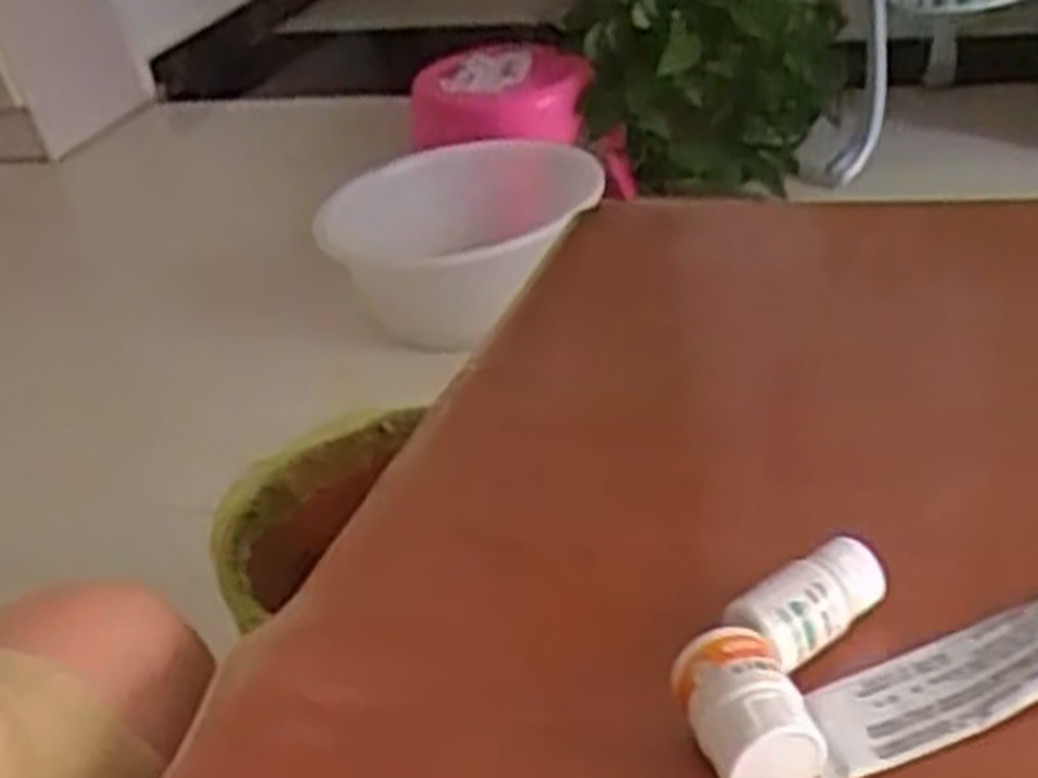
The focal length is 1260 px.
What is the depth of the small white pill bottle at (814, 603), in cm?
41.9
